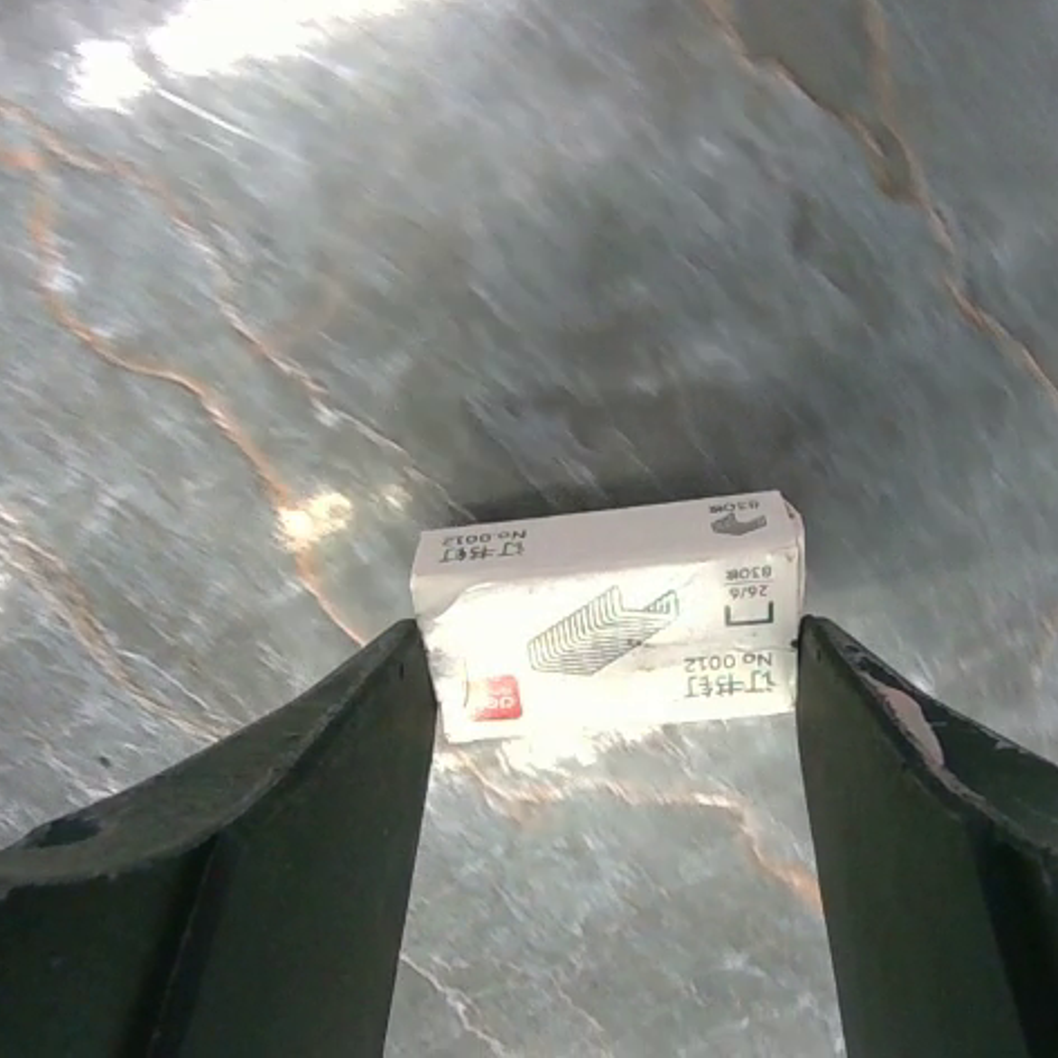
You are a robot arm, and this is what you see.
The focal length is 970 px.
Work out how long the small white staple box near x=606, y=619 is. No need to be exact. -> Maybe 5 cm.
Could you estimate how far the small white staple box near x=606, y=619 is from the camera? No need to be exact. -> It's roughly 14 cm from the lens.
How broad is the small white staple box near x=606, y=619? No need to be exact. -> Something like 3 cm.
